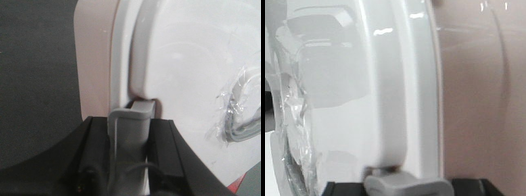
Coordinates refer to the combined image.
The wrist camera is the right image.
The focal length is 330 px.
The point at <302, 107> is how far from the camera (centimetres)?
=> Roughly 19 centimetres
Distance from the point at <461, 132> to the point at <302, 107> (centimetres)?
=> Roughly 11 centimetres
Work out how far the point at <453, 89> is from the point at <391, 85>. [centimetres]
=> Roughly 2 centimetres
distance from camera to the point at <471, 195> (centimetres)?
=> Roughly 10 centimetres
Need depth of the point at <520, 128> from the camera. [centimetres]
=> Roughly 13 centimetres
What's the range from the camera to the point at <461, 132> (centimetres)?
=> Roughly 11 centimetres
From the camera, how far is the point at <453, 89> (centimetres)?
=> Roughly 11 centimetres
Let me know the depth of the point at <391, 85>. [centimetres]
=> Roughly 11 centimetres
